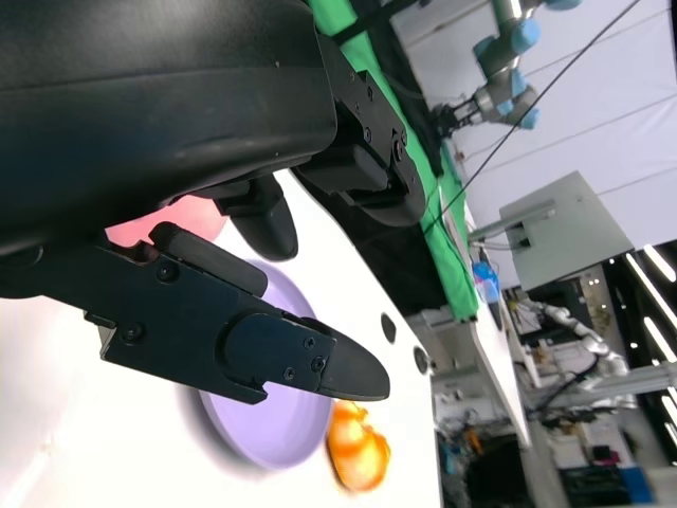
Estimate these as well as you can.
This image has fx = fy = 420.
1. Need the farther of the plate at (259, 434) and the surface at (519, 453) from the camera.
the surface at (519, 453)
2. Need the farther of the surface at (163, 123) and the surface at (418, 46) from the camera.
the surface at (418, 46)
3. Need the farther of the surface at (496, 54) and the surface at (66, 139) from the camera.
the surface at (496, 54)
